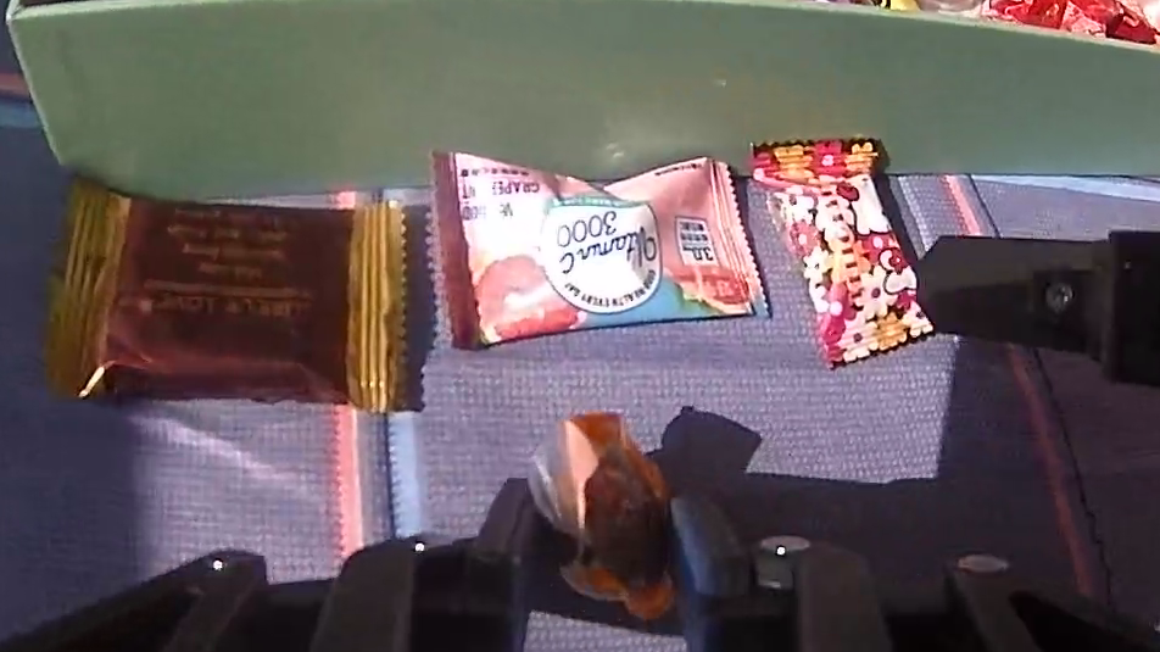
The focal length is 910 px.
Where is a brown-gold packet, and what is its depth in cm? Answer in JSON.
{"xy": [168, 297], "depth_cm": 16.4}
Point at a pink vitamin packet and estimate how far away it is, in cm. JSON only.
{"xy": [540, 254], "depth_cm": 18.8}
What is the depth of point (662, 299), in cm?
19.2
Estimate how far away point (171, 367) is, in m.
0.158
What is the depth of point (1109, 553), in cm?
19.1
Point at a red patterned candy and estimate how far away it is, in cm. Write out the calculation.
Location: (859, 276)
Opposite edges: (809, 142), (874, 353)
Apparent size = sqrt((874 - 809)**2 + (353 - 142)**2) = 221 px
Actual size ~ 5.4 cm
Depth = focal length * actual size / apparent size = 910 * 5.4 / 221 = 22.2 cm
